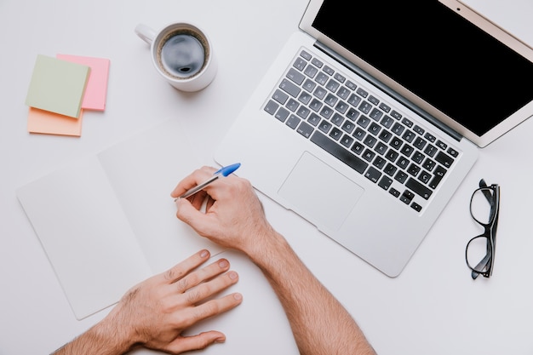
| required jaw opening for the white coffee cup at pixel [181, 54] | 0.08 meters. |
| the green sticky note at pixel [58, 86] grasp width | 0.08 meters. |
| the white coffee cup at pixel [181, 54] depth from viewpoint | 0.74 meters. |
